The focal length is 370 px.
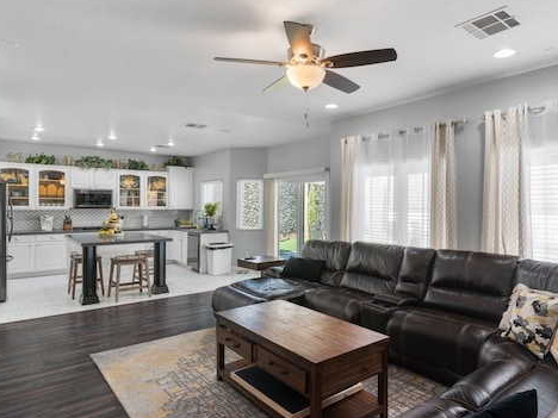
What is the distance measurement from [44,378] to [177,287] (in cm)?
339

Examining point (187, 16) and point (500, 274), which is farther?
point (500, 274)

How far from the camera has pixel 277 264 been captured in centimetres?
524

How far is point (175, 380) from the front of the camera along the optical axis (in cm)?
310

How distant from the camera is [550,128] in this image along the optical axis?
3.15 meters

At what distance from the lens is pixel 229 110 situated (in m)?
5.01

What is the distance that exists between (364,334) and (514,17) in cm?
240

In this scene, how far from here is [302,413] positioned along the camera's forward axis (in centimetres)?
224

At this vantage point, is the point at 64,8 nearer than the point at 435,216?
Yes

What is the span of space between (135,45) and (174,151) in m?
6.04

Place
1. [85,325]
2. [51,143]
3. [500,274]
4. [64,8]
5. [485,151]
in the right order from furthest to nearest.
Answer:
[51,143], [85,325], [485,151], [500,274], [64,8]

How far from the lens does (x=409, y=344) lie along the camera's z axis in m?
2.99

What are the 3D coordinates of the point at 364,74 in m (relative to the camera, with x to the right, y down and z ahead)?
(0.85, -1.32, 3.60)

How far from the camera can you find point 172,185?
9.38 m

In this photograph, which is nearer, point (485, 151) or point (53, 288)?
point (485, 151)

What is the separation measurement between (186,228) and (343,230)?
5086 mm

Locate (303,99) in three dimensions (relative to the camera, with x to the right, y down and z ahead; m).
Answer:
(0.30, -1.31, 4.44)

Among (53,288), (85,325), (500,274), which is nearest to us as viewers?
(500,274)

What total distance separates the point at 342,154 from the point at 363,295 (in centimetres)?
220

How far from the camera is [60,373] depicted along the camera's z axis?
132 inches

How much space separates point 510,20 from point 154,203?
8342 millimetres

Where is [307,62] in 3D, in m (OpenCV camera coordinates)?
(0.20, -0.99, 2.51)

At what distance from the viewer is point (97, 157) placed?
8.59m
